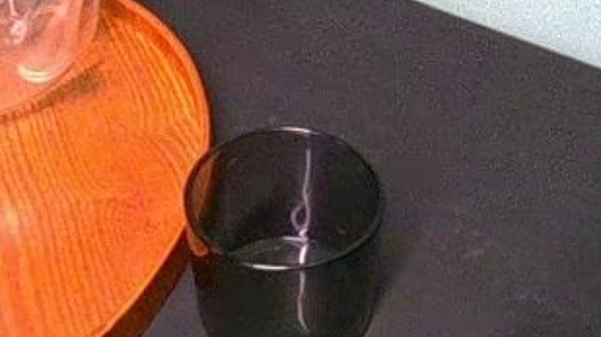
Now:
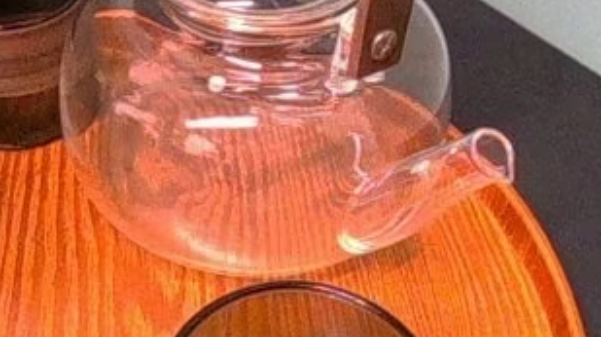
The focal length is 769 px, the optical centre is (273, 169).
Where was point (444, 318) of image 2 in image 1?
[120, 118]
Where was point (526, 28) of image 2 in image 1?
out of view
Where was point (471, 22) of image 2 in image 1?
out of view
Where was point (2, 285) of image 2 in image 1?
out of view
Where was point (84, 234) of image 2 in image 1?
out of view
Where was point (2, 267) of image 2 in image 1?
out of view
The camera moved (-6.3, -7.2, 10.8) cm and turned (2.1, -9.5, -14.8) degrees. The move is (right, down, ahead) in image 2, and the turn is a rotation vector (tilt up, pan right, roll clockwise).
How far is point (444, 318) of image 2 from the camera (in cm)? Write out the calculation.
Same point in image 1: (120, 118)
Lens distortion: small
Without the rotation = (120, 118) rotated by (-2.1, 9.5, 14.8) degrees = (262, 126)
Shift in y = 126 - 318 = -192 px
Pixels from centre = 126 - 169 = -43 px
Depth = (focal length * move down - pixels from centre * move ahead) / shift = (769 * (-7.2) - (-43) * 10.8) / (-192) = (-5536.8 - (-464.4)) / (-192) = -5072.4 / (-192) = 26.4 cm
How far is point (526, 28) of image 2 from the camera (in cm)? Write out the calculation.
Same point in image 1: out of view, so can't triangulate
Depth ≈ 42.2 cm
